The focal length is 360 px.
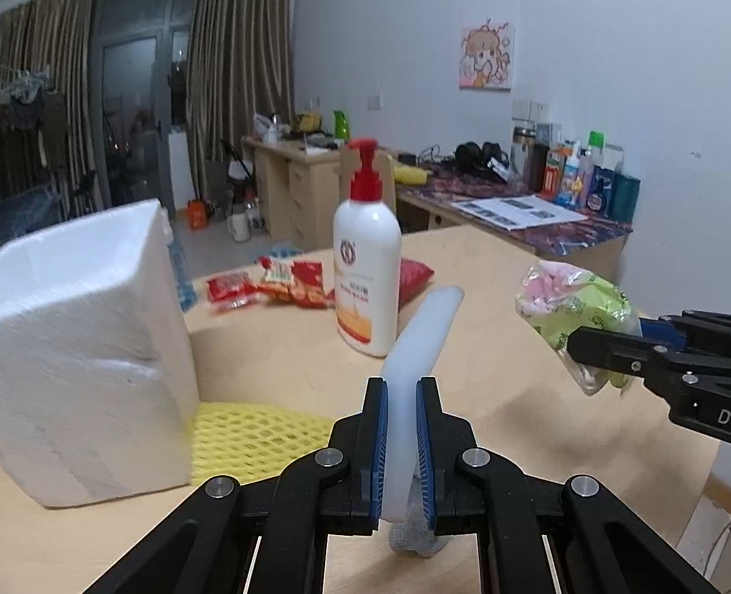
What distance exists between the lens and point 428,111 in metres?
1.541

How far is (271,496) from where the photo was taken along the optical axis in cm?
7.3

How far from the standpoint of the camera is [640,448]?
0.706 ft

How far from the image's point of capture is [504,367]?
32.3cm

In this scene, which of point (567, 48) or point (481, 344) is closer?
point (481, 344)

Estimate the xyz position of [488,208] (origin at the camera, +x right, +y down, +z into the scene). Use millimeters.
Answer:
(295, -216, 804)

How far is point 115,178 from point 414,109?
2.944 metres

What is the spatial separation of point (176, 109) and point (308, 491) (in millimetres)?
3747

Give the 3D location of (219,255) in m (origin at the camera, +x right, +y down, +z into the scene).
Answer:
(-1.036, -0.290, 2.361)

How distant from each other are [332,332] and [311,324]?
2.7 centimetres

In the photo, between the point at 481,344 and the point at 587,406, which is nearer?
the point at 587,406

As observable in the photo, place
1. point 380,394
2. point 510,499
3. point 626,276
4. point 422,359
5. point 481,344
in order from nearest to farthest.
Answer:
point 510,499
point 380,394
point 422,359
point 481,344
point 626,276

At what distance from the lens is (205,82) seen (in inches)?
103.61

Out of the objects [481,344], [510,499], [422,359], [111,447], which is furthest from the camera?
[481,344]

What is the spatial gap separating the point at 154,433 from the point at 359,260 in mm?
203

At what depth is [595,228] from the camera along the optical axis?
2.410 feet

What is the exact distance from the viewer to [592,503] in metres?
0.056

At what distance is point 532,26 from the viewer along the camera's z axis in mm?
906

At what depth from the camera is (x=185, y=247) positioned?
2.512 m

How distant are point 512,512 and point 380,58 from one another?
2.219 meters

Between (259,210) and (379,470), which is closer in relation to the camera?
(379,470)

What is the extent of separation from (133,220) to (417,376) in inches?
9.22

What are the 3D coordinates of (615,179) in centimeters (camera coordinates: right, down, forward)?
(73.2, -35.5, 82.3)
